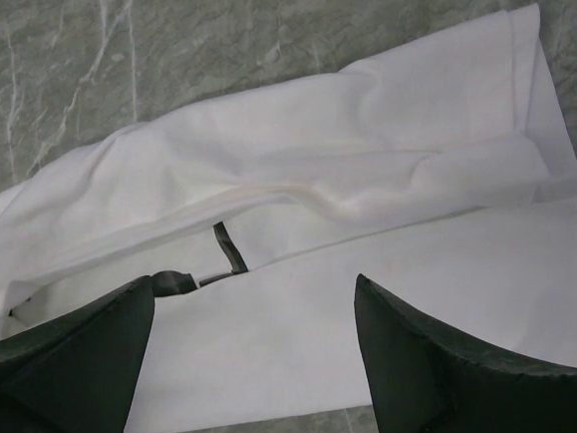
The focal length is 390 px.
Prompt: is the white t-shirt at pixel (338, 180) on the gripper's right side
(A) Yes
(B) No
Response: (A) Yes

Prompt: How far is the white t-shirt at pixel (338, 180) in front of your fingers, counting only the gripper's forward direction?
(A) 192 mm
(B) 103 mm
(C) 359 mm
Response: (B) 103 mm

